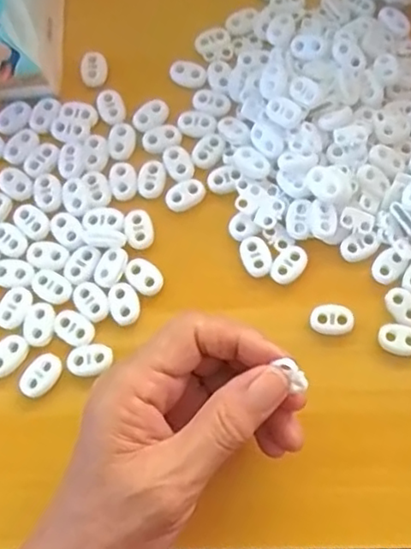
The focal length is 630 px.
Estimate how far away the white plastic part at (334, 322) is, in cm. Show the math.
Endpoints: (309, 319), (354, 319)
True span ≈ 2.4 cm
Span in the image = 354 − 309 = 45 px
Distance = focal length × true span / span in the image = 630 × 2.4 / 45 = 33.6 cm
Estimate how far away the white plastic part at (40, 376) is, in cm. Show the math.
Endpoints: (57, 357), (23, 395)
True span ≈ 2.6 cm
Span in the image = √((57 − 23)² + (395 − 357)²) = 51 px
Distance = focal length × true span / span in the image = 630 × 2.6 / 51 = 32.1 cm
